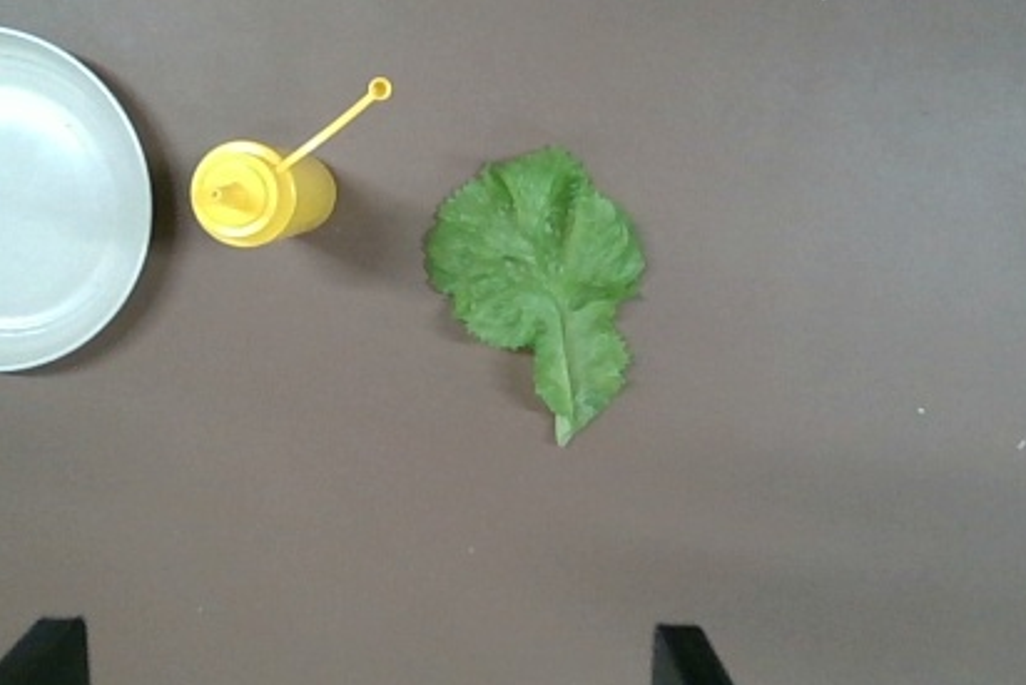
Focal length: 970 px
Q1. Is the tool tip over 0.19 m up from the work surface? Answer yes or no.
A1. yes

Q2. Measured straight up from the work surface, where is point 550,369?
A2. approx. 0.021 m

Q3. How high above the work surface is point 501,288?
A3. approx. 0.018 m

